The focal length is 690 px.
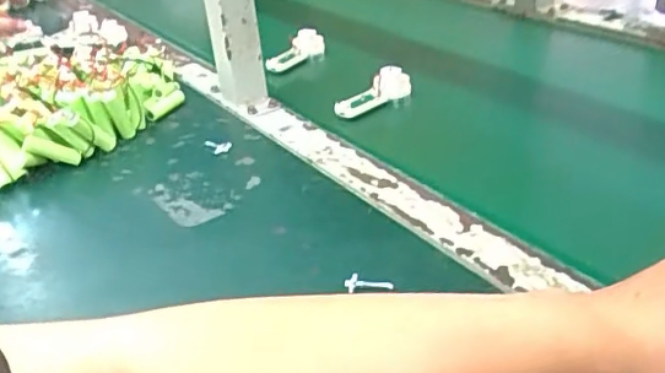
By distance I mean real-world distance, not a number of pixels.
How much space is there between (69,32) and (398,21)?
493 millimetres

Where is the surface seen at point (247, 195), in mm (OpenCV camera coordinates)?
(-70, 8, 565)

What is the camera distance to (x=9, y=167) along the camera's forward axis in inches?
23.86

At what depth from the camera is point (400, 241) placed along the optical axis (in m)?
0.495

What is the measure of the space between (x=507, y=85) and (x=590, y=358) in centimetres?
48.4

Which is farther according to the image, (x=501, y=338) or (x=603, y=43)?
(x=603, y=43)

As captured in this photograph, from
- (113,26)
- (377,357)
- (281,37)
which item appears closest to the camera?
(377,357)

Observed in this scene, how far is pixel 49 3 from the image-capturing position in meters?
1.220

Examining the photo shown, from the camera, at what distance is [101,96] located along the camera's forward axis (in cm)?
64.8

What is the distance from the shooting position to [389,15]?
111.4cm

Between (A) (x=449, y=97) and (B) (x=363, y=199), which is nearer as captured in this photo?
(B) (x=363, y=199)

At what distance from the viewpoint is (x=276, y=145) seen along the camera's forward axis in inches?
24.93

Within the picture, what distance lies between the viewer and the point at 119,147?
2.148ft

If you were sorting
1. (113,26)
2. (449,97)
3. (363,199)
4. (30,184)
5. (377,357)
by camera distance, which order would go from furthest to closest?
1. (113,26)
2. (449,97)
3. (30,184)
4. (363,199)
5. (377,357)

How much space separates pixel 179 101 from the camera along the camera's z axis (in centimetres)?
73.5

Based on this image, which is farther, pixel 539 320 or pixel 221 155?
pixel 221 155

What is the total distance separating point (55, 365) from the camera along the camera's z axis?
29.6 cm

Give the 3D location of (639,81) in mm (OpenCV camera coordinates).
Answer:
(353, -120, 791)

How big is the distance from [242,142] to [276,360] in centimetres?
36.0

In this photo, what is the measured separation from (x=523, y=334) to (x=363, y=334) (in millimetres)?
75

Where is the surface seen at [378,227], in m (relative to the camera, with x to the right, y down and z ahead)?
(0.034, 0.030, 0.509)

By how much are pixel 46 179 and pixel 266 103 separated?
0.230 m

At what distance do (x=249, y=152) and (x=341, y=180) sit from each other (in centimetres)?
10.5
